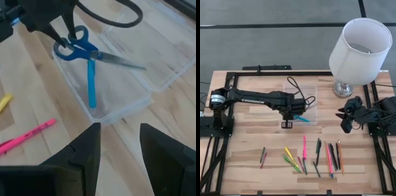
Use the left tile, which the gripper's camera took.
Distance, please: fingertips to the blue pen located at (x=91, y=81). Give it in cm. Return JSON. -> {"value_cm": 27.5}
